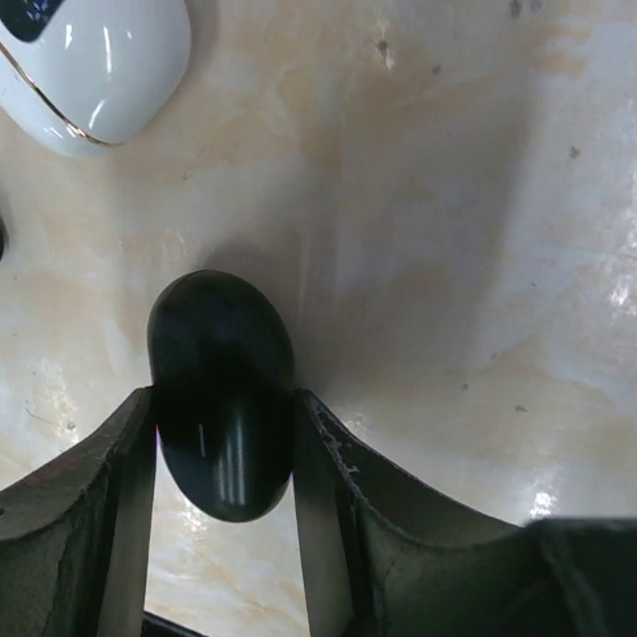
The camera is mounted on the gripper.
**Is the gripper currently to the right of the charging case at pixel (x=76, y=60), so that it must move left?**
Yes

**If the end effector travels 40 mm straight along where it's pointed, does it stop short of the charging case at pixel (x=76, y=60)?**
No

